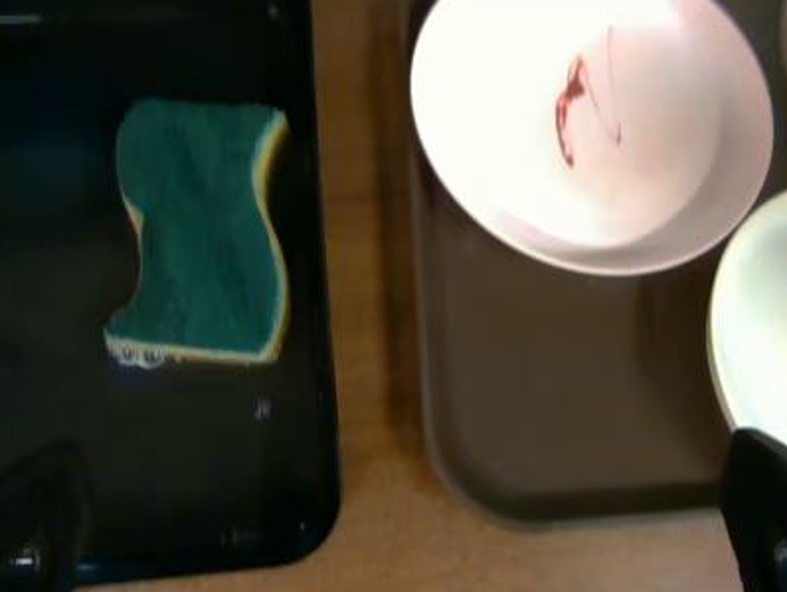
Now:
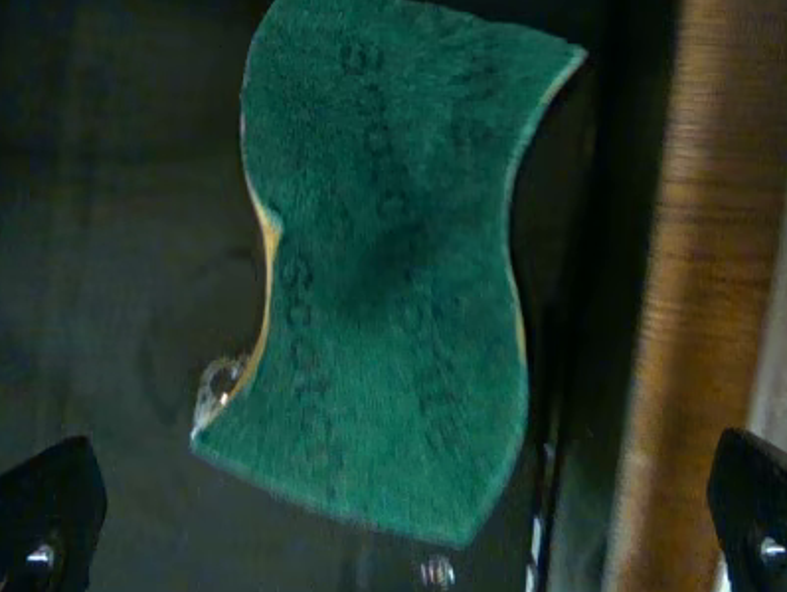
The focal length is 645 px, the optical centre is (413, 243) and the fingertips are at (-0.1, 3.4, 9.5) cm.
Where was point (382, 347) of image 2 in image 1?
[201, 263]
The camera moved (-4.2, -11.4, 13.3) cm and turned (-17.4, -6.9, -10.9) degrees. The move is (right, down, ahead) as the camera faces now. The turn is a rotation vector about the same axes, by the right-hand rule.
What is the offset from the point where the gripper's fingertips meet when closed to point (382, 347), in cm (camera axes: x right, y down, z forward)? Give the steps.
Match in image 1: (201, 263)
Lens distortion: small
With the camera's turn undone = (201, 263) rotated by (17.4, 6.9, 10.9) degrees = (296, 32)
Parallax in y = 32 - 347 = -315 px
Pixels from centre = 32 - 243 = -211 px
Depth = (focal length · move down - pixels from centre · move ahead) / parallax = (645 · (-11.4) - (-211) · 13.3) / (-315) = (-7353 - (-2806.3)) / (-315) = -4546.7 / (-315) = 14.4 cm
Right of the camera = (x - centre x) · depth / focal length = (382 - 413) · 14.4 / 645 = -0.7 cm
Down from the camera = (y - centre y) · depth / focal length = (347 - 243) · 14.4 / 645 = 2.3 cm
From the fingertips = (right, down, depth) - fingertips = (-0.7, 2.3, 14.4) - (-0.1, 3.4, 9.5) = (-0.6, -1.1, 4.9) cm
Between the fingers? no
